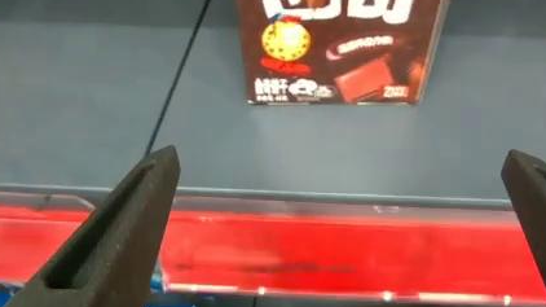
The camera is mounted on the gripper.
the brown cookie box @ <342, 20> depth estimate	7 inches.
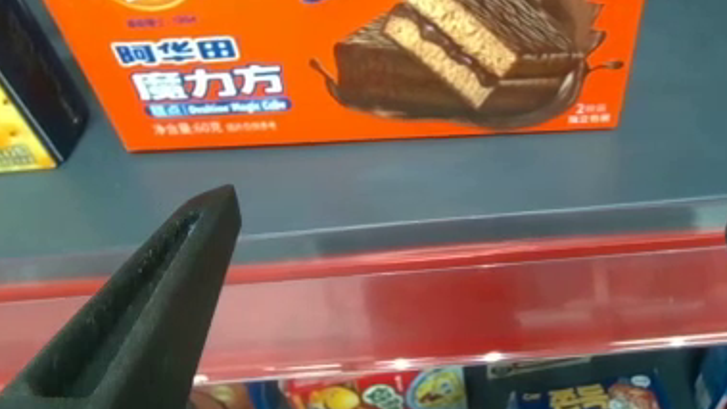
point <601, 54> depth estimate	7 inches.
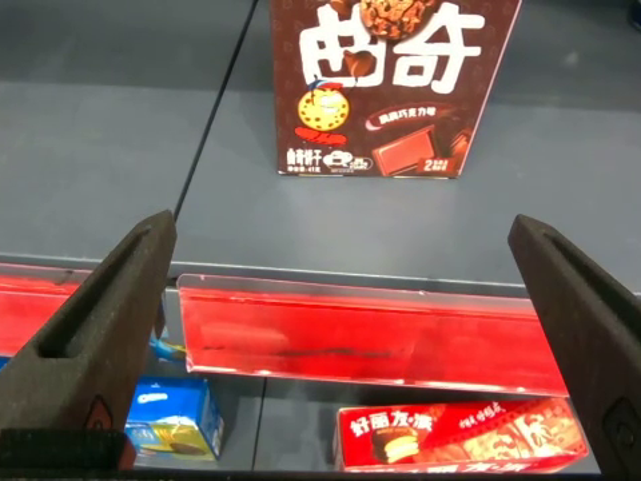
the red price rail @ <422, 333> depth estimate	7 inches.
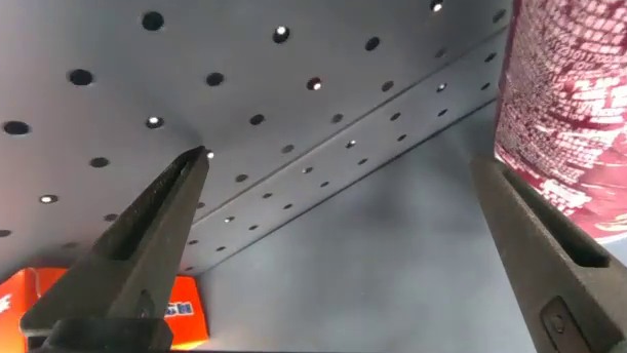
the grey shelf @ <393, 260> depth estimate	7 inches.
